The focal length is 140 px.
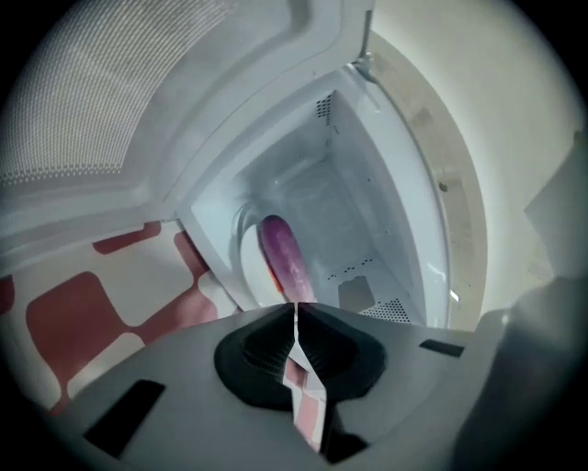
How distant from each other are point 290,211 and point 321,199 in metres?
0.09

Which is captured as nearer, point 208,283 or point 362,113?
point 362,113

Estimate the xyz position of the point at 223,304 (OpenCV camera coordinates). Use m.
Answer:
(-0.086, 0.087, 0.148)

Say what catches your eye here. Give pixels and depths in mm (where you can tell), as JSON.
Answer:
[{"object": "door", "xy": [118, 92]}, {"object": "eggplant", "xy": [280, 254], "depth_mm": 165}, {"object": "microwave", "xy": [367, 212]}]

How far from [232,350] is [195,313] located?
4.21 inches

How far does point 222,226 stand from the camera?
15.5cm

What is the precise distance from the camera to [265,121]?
88 mm

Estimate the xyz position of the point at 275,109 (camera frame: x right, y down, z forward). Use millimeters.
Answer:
(-14, -91, 80)

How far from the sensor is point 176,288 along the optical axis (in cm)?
11.1

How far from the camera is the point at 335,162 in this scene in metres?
0.28

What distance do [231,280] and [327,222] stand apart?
0.906 feet

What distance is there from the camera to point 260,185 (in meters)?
0.26

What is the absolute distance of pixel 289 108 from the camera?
0.08m

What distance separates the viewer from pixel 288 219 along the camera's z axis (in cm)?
36.6

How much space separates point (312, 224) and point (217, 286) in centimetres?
26.9

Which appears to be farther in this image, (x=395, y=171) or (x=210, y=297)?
(x=210, y=297)

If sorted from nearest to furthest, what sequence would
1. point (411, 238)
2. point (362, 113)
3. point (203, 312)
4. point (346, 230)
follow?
point (362, 113) → point (411, 238) → point (203, 312) → point (346, 230)

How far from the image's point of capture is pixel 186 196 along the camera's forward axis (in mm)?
118
